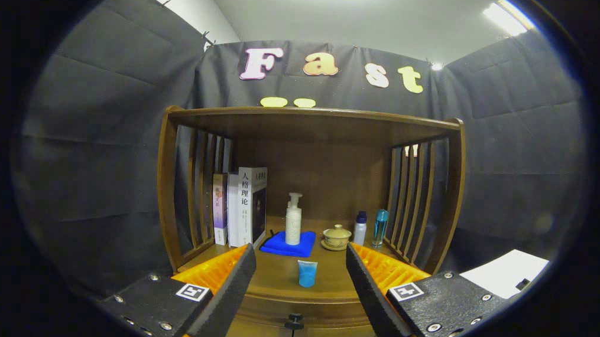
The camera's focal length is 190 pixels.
Camera-to-brown wooden cabinet at x=313, y=121 range?
~316 millimeters.
Find out if the spot at x=290, y=99 is farther than 2000 millimeters from the camera
No.
The lidded tea bowl at x=337, y=236 is how far from the camera?
~495 millimeters.
